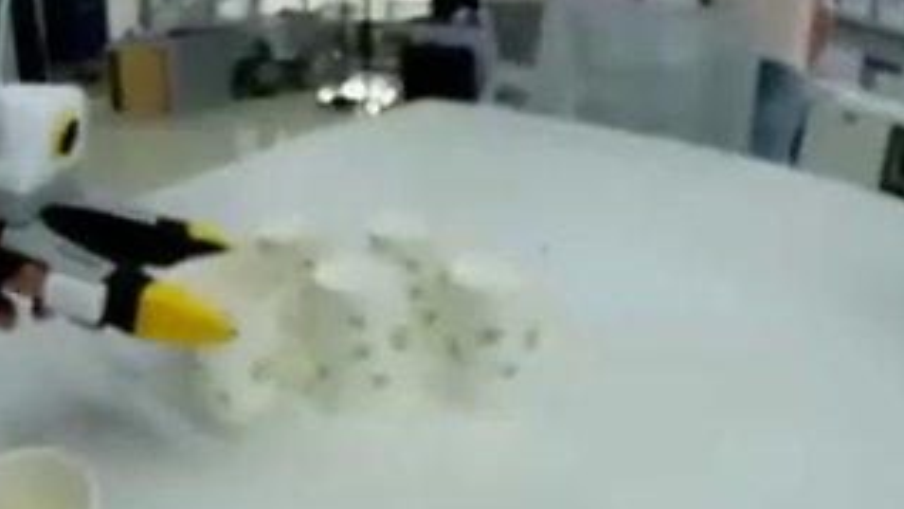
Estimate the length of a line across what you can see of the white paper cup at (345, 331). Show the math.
True size ≈ 6.2 cm
Opposite edges: (302, 335), (407, 327)
Apparent size = sqrt((407 - 302)^2 + (335 - 327)^2) = 105 px
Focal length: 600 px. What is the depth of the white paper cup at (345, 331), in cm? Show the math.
Distance = focal length * true size / apparent size = 600 * 6.2 / 105 = 35.4 cm
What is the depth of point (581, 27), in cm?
106.5
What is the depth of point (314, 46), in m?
5.080
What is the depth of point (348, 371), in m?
0.351
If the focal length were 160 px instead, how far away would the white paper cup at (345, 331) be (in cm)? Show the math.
Distance = focal length * true size / apparent size = 160 * 6.2 / 105 = 9.4 cm
